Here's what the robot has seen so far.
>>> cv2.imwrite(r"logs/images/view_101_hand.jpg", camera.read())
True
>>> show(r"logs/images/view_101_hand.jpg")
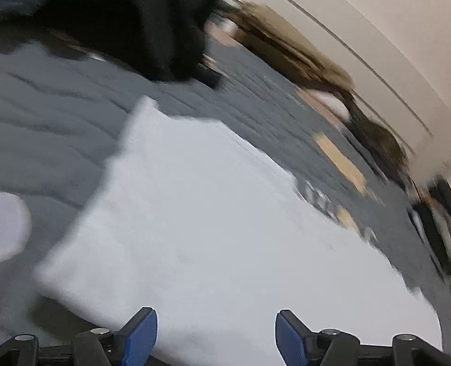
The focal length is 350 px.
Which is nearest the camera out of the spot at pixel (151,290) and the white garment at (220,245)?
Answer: The spot at pixel (151,290).
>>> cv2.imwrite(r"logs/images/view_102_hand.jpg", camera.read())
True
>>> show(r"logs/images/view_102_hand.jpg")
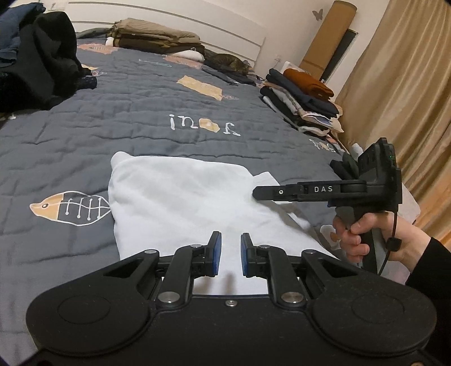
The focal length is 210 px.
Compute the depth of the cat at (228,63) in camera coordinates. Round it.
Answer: About 133 centimeters.
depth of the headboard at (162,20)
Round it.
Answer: About 114 centimeters.
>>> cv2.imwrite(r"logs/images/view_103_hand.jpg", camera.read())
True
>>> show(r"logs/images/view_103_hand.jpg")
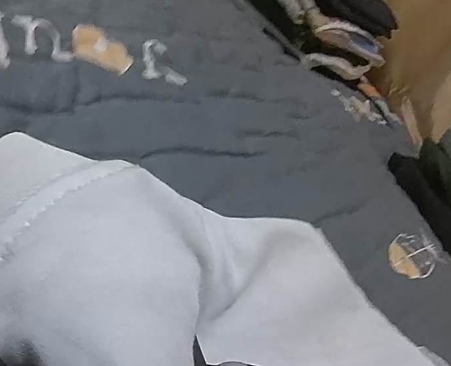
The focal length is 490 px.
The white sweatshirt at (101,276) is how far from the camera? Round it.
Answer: About 10 centimeters.
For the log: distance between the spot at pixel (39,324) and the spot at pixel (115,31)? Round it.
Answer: About 40 centimeters.
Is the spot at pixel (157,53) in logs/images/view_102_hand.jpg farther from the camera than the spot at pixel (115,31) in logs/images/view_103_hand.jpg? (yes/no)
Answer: Yes.
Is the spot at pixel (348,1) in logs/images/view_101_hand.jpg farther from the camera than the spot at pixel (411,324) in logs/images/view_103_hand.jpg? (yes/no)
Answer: Yes.
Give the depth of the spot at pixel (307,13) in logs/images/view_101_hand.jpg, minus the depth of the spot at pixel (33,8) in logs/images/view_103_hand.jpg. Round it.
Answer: 120 centimeters.
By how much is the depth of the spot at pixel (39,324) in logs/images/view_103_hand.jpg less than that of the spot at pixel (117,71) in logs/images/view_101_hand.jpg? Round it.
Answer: 36 centimeters.
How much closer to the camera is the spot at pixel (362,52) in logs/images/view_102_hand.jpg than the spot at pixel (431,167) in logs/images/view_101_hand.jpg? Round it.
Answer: 61 centimeters.
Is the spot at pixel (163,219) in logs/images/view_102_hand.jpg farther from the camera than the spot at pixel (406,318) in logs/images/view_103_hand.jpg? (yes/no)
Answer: No.
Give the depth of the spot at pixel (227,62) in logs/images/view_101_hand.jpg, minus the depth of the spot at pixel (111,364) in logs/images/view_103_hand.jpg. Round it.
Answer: 86 centimeters.
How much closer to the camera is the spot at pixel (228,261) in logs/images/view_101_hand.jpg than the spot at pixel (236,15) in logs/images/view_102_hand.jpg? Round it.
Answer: 107 centimeters.
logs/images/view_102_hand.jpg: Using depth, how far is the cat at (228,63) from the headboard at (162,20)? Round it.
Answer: About 63 centimeters.
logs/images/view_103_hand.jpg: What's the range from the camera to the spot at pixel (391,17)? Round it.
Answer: About 92 centimeters.
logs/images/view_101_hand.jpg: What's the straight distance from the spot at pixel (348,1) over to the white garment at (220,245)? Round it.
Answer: About 175 centimeters.
